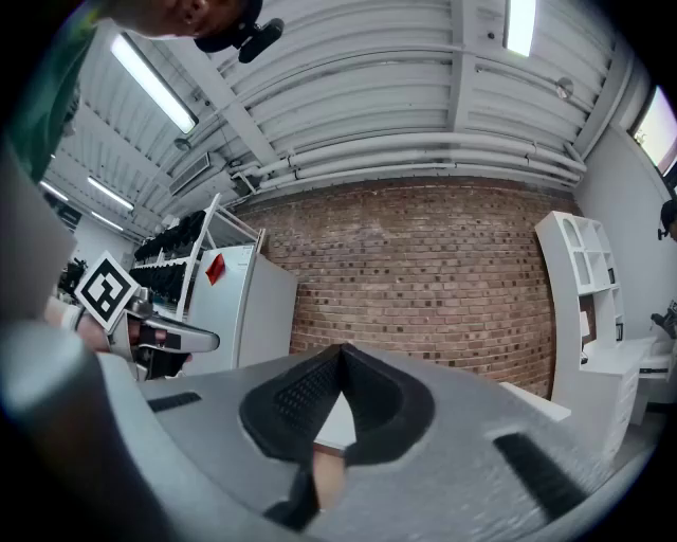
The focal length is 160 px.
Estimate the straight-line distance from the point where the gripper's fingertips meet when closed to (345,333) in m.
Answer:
1.082

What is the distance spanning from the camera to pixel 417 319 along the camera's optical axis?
996 millimetres

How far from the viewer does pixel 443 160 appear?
117.6 cm

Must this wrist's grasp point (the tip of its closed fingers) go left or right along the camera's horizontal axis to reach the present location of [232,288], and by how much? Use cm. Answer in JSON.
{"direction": "left", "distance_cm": 55.5}

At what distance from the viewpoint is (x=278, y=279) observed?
1.018 m

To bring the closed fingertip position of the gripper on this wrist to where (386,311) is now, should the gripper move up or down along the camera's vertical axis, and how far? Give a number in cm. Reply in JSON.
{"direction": "down", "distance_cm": 27.4}

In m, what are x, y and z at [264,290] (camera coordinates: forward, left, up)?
(0.883, 0.449, -0.150)

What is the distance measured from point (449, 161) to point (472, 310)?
1.310 metres

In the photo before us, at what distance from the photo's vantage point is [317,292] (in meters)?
1.257

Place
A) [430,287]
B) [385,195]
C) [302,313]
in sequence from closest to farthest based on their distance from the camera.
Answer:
1. [430,287]
2. [302,313]
3. [385,195]

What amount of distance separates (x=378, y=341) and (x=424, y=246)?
78.8 centimetres

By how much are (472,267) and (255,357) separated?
61.24 inches

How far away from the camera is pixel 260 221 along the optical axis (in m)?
1.760

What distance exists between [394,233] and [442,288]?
0.565 meters

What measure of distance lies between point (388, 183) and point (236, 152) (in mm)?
1857

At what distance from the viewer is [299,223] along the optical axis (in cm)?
156.1

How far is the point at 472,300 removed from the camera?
92.1 centimetres

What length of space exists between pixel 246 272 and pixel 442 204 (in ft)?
5.109

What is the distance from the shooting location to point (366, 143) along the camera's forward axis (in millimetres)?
1110

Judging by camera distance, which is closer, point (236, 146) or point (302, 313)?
point (302, 313)

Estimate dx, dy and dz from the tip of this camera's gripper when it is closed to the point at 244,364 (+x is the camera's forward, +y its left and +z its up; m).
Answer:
(0.572, 0.494, -0.467)

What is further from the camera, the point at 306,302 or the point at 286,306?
the point at 306,302

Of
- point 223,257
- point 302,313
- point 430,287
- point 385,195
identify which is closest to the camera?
point 223,257

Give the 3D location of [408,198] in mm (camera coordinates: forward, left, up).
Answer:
(1325, -616, 606)

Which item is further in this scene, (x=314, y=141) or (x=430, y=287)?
(x=314, y=141)

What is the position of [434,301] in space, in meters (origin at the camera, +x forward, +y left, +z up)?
(1.002, -0.646, -0.250)

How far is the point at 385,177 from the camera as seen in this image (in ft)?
4.856
